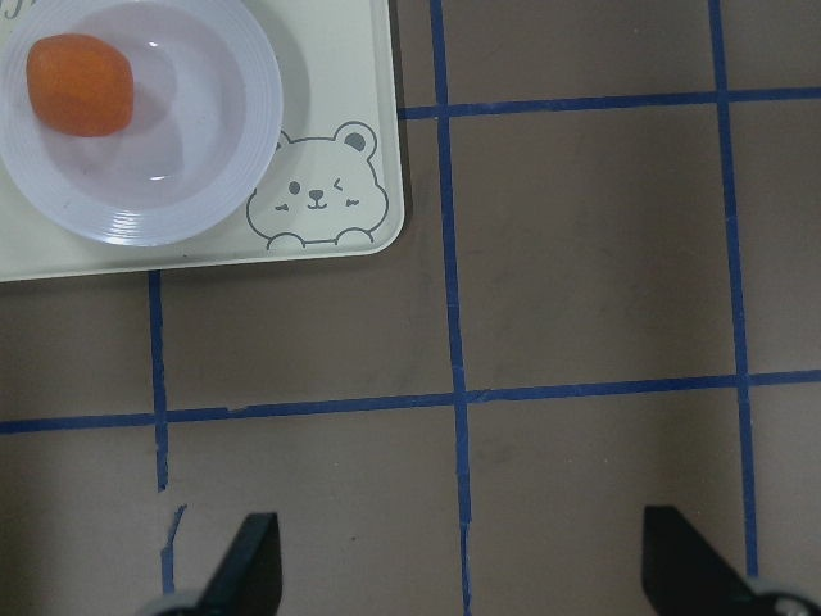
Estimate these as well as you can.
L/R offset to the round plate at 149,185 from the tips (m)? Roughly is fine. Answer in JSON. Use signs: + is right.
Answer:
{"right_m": -0.23}
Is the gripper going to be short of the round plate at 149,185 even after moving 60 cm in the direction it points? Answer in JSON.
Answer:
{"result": false}
